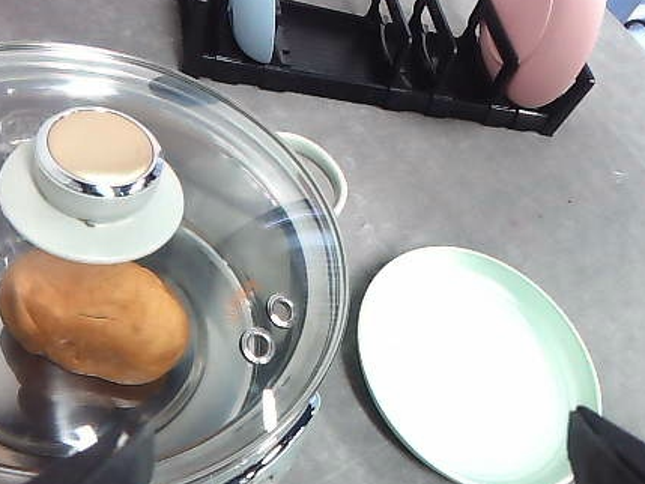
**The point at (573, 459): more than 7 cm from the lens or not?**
yes

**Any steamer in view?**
yes

